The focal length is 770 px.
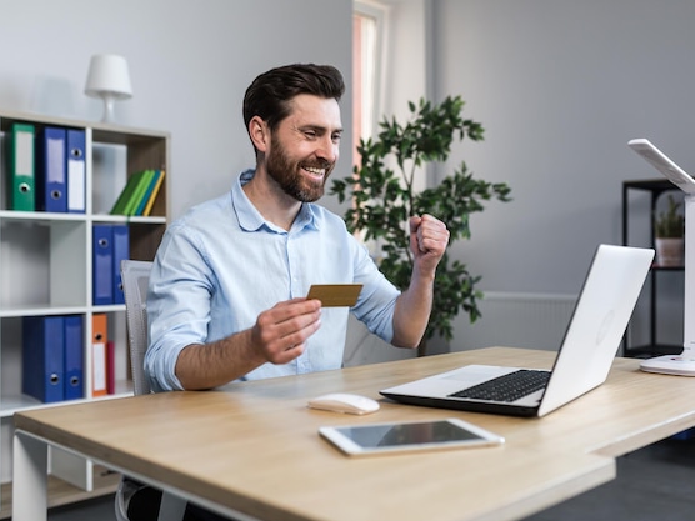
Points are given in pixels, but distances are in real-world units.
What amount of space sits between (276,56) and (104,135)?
129cm

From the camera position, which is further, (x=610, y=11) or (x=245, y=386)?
(x=610, y=11)

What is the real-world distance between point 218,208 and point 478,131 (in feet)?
8.14

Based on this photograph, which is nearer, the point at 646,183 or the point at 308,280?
the point at 308,280

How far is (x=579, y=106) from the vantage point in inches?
174

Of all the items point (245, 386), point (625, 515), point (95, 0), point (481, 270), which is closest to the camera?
point (245, 386)

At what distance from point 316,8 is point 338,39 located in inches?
8.2

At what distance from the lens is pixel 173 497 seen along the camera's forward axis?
130cm

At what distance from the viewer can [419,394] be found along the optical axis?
4.03 ft

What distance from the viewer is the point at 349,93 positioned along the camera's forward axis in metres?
4.48

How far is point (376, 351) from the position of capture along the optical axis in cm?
472

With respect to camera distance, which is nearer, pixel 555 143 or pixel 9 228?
pixel 9 228

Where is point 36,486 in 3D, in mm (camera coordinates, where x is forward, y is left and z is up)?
(1182, 474, -345)

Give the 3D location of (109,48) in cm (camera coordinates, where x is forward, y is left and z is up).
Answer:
(331, 102, 91)

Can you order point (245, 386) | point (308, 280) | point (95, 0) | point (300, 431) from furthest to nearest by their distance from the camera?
point (95, 0) > point (308, 280) > point (245, 386) > point (300, 431)

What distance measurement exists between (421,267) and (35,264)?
2.01 meters

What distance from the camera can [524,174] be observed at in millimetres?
4668

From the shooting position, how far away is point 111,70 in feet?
9.80

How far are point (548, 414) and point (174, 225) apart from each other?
0.88m

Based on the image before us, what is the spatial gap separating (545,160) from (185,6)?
2.23 meters

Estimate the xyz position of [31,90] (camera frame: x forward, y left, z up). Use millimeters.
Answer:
(3061, 1246, 671)

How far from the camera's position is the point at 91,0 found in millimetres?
3260

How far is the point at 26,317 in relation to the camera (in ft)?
9.78
